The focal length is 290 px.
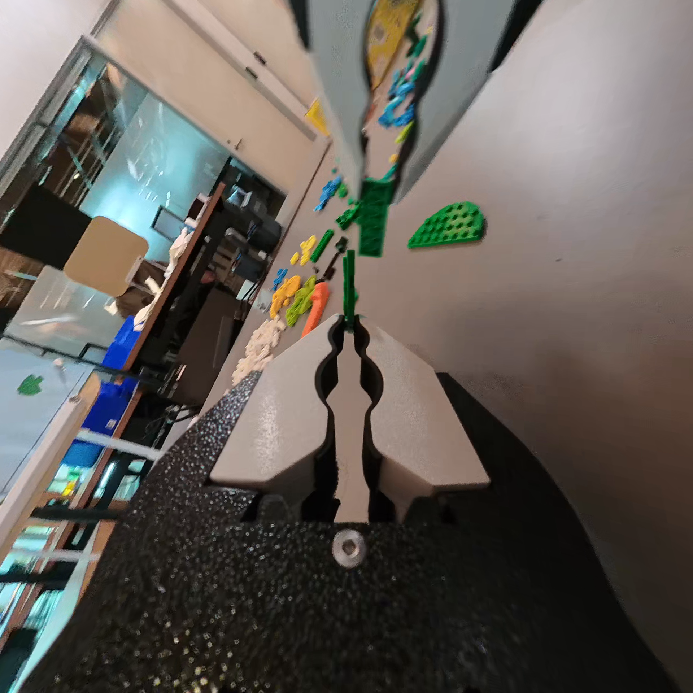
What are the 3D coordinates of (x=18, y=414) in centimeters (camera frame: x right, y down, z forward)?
(-42.6, 8.9, 37.7)

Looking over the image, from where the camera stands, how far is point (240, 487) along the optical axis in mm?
63

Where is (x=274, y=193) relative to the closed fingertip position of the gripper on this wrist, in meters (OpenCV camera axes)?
(-1.012, -2.137, 3.932)

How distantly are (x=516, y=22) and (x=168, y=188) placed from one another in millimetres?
4359

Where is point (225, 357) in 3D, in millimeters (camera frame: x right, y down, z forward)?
(-224, 20, 537)

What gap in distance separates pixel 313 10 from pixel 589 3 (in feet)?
0.741

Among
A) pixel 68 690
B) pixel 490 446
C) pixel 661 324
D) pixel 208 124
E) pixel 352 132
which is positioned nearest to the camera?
pixel 68 690

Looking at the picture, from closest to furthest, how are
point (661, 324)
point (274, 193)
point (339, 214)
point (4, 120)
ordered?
1. point (661, 324)
2. point (339, 214)
3. point (4, 120)
4. point (274, 193)

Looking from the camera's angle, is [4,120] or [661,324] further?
[4,120]

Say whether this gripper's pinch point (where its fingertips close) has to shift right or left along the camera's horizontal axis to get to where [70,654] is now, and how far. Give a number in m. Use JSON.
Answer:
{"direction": "left", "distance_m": 0.040}

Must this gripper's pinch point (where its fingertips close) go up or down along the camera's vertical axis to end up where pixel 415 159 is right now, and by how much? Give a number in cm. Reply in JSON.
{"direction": "up", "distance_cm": 6.8}

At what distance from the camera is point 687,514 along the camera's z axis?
0.079 m

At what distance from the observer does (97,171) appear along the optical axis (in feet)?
10.197

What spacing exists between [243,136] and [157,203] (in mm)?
1382

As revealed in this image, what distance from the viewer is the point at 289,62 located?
152.45 inches

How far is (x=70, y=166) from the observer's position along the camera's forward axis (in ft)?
9.841

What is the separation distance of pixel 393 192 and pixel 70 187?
435.7cm

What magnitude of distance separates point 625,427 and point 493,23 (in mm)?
138

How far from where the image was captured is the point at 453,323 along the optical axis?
0.168 metres

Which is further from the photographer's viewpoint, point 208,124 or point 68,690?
point 208,124

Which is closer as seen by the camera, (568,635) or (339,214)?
(568,635)

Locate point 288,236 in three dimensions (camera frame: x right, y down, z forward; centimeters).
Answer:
(-11.2, -21.0, 55.8)

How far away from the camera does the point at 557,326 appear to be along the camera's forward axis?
0.407 feet

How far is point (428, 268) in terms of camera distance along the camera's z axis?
20.5 centimetres

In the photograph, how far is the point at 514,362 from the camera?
0.132 meters

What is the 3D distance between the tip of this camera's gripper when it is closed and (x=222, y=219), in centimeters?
181.7

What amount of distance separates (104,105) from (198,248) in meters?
2.974
